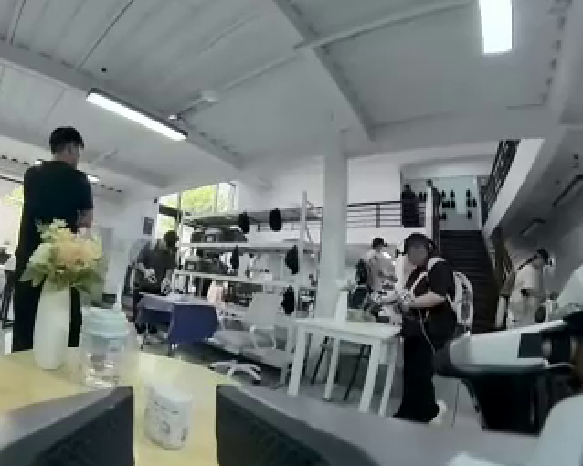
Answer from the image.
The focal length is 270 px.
* **depth diff the spot at 121,110 - the spot at 311,46:** 0.31 meters
* **the white container at 169,415 depth (from camera):** 0.29 meters
* **straight-line distance the white container at 169,415 to the spot at 311,46:** 2.41 meters
* **the spot at 148,99 depth (from camera):** 2.76 meters
* **viewer distance to the spot at 324,141:** 3.78 meters
* **est. distance the spot at 170,404 to the spot at 324,141:** 3.82 meters
* **the spot at 170,404 z-depth:** 0.29 meters
